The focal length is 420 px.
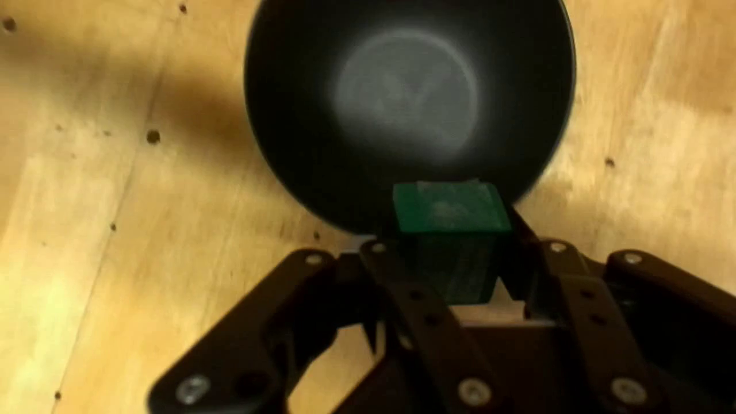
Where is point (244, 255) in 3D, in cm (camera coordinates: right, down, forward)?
(-9.3, 3.4, 31.0)

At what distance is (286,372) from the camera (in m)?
0.10

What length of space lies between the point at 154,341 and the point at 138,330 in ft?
0.05

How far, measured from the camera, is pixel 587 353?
0.248 feet

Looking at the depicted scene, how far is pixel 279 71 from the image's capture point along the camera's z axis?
10.16 inches

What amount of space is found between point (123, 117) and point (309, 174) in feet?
0.56

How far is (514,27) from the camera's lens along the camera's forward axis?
0.861ft

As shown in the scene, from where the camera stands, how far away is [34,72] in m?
0.33

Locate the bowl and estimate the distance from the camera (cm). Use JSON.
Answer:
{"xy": [405, 98], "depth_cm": 30.2}

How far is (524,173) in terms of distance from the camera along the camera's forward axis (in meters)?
0.24

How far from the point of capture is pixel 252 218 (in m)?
0.31

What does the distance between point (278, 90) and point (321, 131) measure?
0.05 metres

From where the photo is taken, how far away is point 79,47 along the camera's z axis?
1.066ft

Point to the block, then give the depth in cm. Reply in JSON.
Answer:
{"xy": [452, 208], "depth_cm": 14.4}

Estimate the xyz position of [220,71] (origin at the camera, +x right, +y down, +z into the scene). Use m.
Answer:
(-0.112, -0.103, 0.315)

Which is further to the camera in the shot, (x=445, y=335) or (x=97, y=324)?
(x=97, y=324)

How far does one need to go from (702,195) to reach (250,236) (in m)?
0.32

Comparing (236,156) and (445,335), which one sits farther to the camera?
(236,156)
